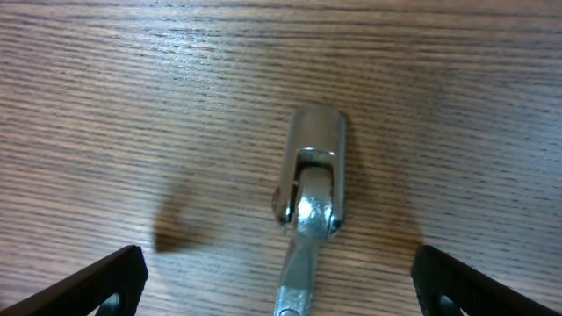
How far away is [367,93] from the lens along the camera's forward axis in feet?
0.282

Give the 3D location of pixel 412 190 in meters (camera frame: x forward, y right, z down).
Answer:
(0.093, 0.043, 0.010)

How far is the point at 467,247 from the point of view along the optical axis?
3.82 inches

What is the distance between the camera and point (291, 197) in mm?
67

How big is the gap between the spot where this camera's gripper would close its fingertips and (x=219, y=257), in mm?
25

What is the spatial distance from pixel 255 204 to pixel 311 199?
3.9cm

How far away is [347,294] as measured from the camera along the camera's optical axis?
10.6 cm

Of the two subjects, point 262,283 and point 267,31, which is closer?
point 267,31

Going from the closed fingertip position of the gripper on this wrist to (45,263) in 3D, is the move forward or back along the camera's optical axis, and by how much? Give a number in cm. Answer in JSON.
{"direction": "forward", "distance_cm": 1.8}

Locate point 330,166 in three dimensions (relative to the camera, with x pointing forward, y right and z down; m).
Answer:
(0.072, 0.012, 0.002)

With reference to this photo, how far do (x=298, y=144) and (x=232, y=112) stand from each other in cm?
2.8

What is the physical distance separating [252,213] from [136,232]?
0.045 metres

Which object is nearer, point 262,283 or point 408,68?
point 408,68

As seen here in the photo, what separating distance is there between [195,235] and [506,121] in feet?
0.355

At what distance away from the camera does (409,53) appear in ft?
0.269

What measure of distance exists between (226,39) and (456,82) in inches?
2.71

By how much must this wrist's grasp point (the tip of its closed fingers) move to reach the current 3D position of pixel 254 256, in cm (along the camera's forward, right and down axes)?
(0.9, -0.9, 0.2)

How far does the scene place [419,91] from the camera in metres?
0.085

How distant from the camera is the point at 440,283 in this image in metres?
0.079

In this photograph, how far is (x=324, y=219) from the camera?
2.50 inches

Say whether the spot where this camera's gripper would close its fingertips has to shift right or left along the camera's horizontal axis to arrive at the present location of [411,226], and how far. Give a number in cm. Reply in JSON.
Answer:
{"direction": "right", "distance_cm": 4.5}

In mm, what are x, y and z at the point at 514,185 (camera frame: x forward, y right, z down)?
(90, 74, 9)

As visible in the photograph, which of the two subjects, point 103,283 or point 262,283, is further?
point 262,283

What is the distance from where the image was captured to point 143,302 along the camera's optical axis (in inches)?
4.49
